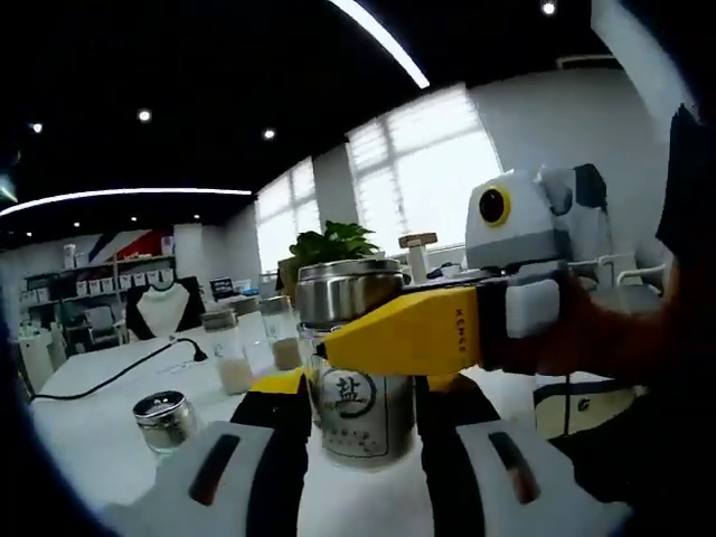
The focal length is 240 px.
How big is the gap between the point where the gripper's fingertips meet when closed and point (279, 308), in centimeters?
27.5

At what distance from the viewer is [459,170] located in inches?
85.45

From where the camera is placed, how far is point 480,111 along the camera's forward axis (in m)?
1.863

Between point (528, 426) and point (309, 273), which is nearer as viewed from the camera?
point (309, 273)

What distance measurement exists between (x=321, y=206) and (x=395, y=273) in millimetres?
3258

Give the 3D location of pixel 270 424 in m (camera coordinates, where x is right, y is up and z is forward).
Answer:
(-0.032, -0.053, 0.061)

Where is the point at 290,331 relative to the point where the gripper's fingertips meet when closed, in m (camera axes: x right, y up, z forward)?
(-0.124, -0.058, 0.249)

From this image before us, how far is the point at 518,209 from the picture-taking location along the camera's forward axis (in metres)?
0.120

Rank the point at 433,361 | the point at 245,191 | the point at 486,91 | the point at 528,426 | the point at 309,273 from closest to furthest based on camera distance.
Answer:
the point at 433,361
the point at 309,273
the point at 528,426
the point at 486,91
the point at 245,191

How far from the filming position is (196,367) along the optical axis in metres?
0.370

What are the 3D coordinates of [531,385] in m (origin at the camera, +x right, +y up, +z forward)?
(0.173, -0.123, 0.177)

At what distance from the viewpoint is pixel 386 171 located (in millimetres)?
2629

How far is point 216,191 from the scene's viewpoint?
3204 mm

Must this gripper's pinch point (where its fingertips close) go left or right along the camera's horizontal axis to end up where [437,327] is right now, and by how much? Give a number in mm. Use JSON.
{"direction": "right", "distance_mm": 24}

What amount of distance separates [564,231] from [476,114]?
267.3cm

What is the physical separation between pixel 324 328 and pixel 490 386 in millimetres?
222

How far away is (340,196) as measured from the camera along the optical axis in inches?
117.24

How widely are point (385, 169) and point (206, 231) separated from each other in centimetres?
428.2

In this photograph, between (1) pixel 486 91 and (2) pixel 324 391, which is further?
(1) pixel 486 91

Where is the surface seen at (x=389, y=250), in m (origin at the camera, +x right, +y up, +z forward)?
(0.282, 0.202, 2.702)

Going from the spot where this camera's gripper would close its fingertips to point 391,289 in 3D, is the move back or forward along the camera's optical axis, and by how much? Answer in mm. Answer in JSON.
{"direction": "back", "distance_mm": 36}

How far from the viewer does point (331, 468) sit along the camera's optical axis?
13.4cm

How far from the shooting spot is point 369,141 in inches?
106.42

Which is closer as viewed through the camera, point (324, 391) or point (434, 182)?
point (324, 391)

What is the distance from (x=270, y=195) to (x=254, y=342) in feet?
12.931

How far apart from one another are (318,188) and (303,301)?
3362mm

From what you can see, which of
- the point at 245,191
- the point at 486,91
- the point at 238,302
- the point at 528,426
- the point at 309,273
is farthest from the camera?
the point at 245,191
